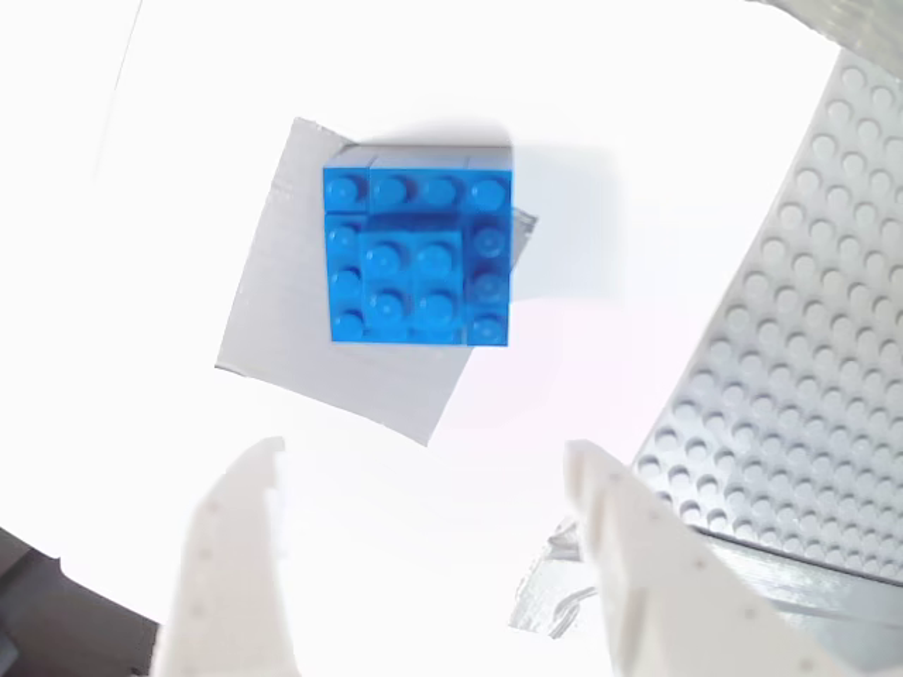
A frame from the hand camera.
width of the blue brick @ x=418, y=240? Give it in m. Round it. Somewhere near 0.03 m.
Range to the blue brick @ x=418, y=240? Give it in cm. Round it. I'd say 12 cm.
